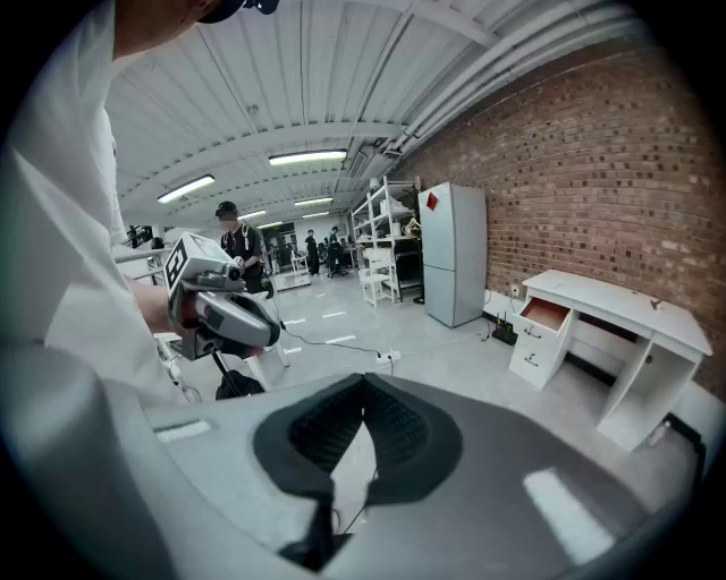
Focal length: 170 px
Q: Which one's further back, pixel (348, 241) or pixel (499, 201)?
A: pixel (348, 241)
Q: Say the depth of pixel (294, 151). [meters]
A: 2.54
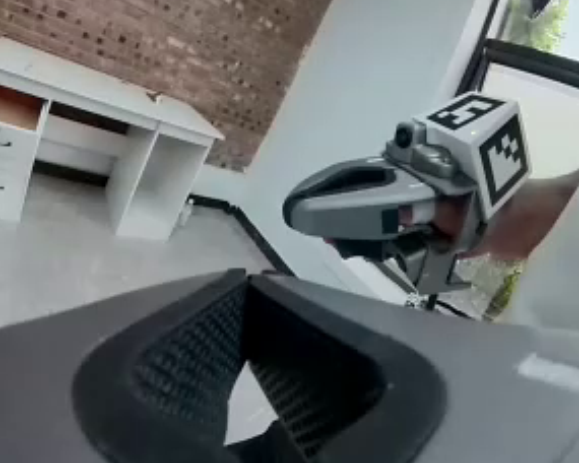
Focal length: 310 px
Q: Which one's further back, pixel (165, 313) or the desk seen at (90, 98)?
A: desk seen at (90, 98)
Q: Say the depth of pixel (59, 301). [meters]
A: 1.09
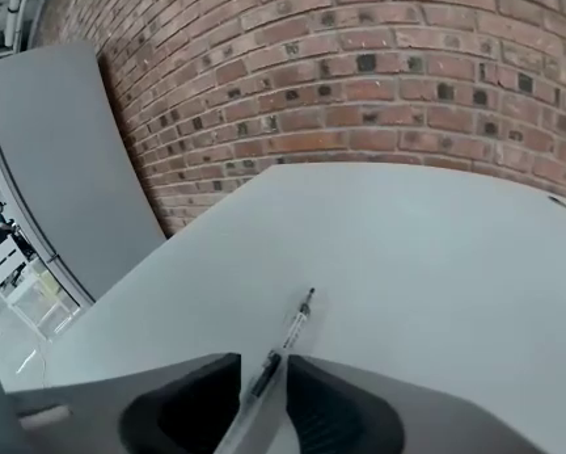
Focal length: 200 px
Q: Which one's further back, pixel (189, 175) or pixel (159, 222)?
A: pixel (159, 222)
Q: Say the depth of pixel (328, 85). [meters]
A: 0.44
